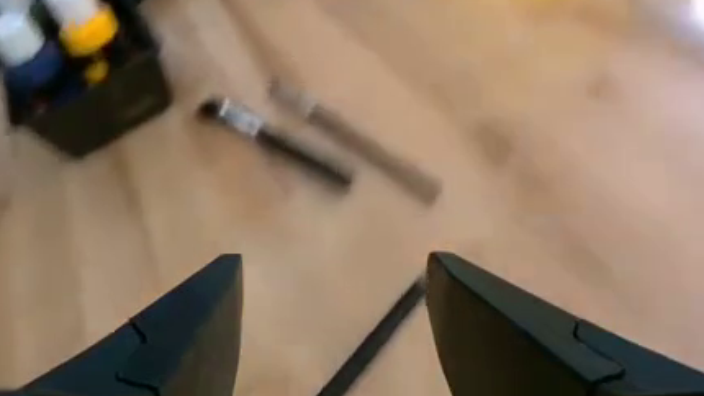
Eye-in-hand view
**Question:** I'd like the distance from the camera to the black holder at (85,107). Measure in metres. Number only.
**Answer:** 0.332

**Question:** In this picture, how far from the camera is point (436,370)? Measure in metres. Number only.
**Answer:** 0.223

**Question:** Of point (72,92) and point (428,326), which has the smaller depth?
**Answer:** point (428,326)

